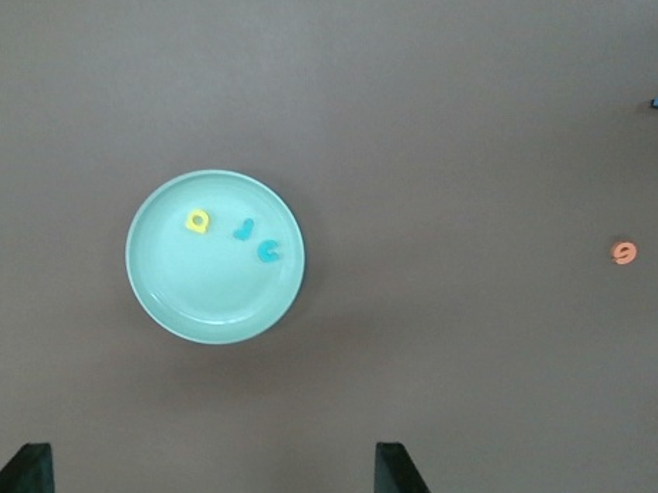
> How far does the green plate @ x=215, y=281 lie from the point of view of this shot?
63.3 cm
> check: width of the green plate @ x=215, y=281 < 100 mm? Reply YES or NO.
NO
